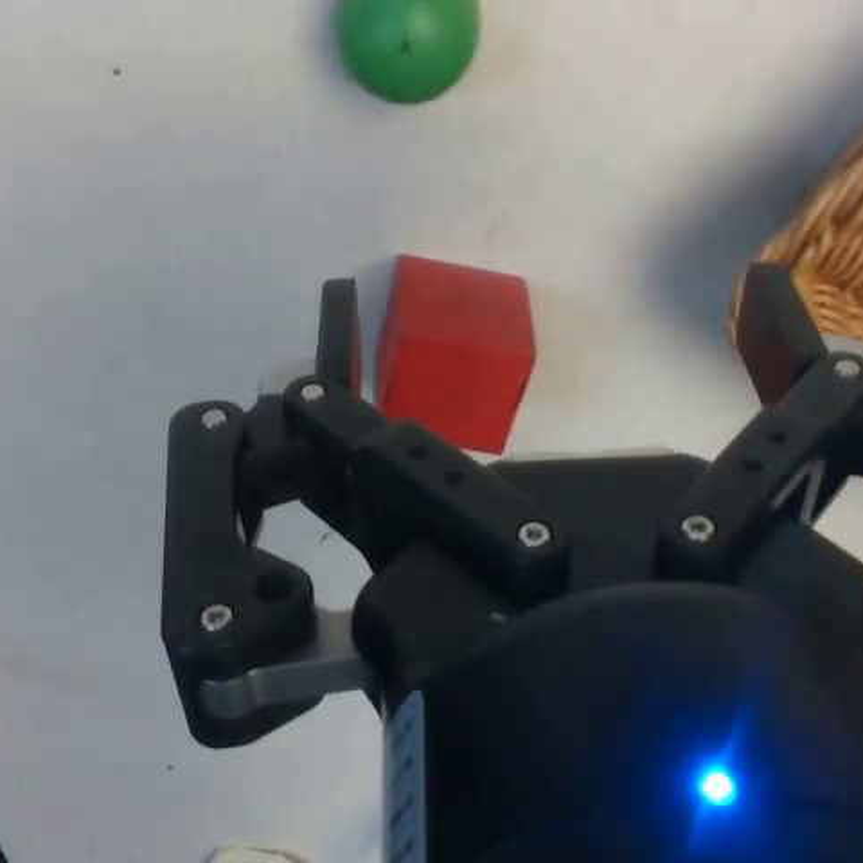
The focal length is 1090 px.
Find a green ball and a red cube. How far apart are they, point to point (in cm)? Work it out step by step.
Green ball: pixel (405, 49), depth ~ 31.4 cm
Red cube: pixel (457, 340), depth ~ 37.2 cm
Gap across the image ~ 7.9 cm
Depth gap = 37.2 - 31.4 = 5.8 cm
Straight-line distance = sqrt(gap across the image**2 + depth gap**2) = sqrt(7.9**2 + 5.8**2) = 9.8 cm
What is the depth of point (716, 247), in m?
0.405
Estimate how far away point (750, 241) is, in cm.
40.4
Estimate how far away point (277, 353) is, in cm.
43.5
